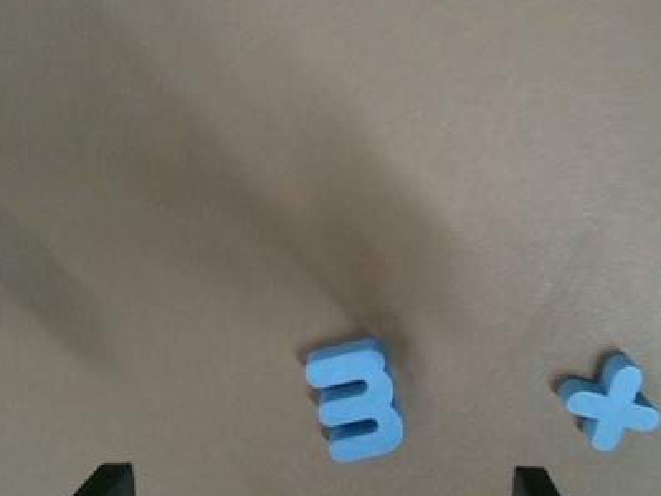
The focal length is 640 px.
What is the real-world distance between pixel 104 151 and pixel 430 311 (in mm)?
103

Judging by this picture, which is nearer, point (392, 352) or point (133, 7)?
point (133, 7)

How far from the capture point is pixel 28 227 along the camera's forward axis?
0.19 metres

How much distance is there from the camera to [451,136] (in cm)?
17.3

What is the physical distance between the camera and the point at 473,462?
0.672ft

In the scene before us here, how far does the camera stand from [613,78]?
0.17 meters

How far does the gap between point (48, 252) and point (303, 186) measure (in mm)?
77

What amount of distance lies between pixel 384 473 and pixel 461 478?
0.084ft

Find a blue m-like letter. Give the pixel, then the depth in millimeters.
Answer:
[359, 399], 192 millimeters

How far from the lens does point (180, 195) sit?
0.597 feet

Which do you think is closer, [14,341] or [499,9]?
[499,9]

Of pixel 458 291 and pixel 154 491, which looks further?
pixel 154 491

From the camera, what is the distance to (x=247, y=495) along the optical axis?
0.21m

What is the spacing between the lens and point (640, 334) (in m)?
0.19

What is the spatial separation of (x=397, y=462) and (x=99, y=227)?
0.384 ft

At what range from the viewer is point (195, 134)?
176 mm

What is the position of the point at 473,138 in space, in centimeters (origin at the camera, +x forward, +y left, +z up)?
(17.3, -3.9, 3.0)

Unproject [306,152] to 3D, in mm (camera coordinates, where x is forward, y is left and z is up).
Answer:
(177, 6, 26)
